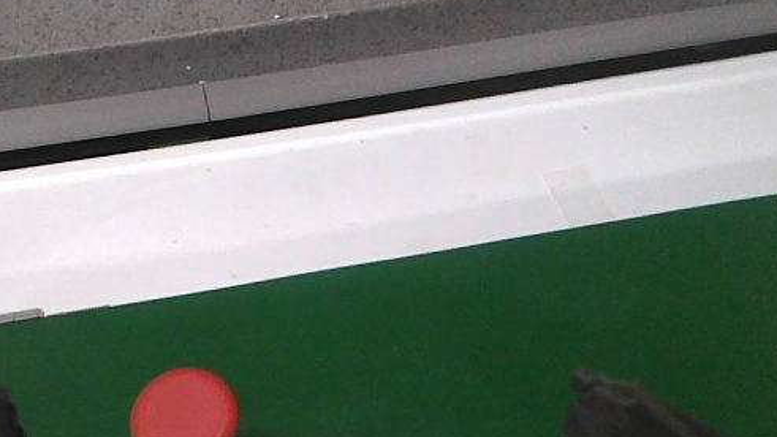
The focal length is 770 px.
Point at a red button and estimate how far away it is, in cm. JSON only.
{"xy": [185, 415], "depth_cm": 29.1}
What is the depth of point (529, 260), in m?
0.39
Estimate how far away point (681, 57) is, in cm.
56.6
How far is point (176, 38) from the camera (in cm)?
46.1
